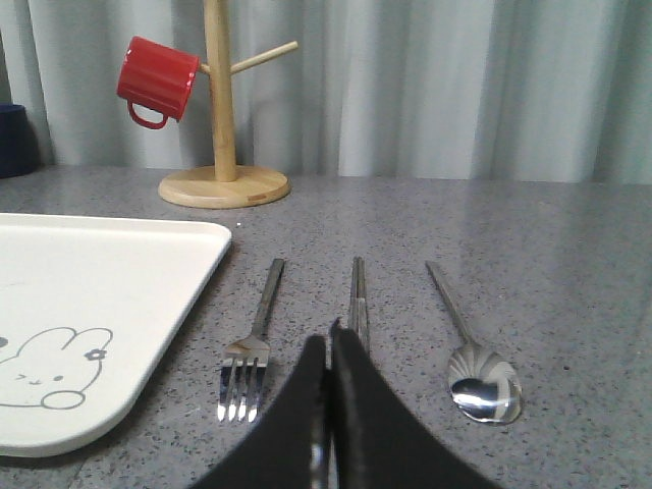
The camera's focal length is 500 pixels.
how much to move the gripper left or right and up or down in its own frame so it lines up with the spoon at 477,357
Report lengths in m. 0.085 m right, then 0.099 m down
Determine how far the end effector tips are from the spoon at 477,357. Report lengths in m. 0.200 m
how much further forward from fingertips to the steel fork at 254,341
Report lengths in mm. 140 mm
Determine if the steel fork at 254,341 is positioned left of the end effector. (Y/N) Y
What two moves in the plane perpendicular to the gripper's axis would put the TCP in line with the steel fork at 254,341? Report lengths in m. 0.042 m left, then 0.082 m down
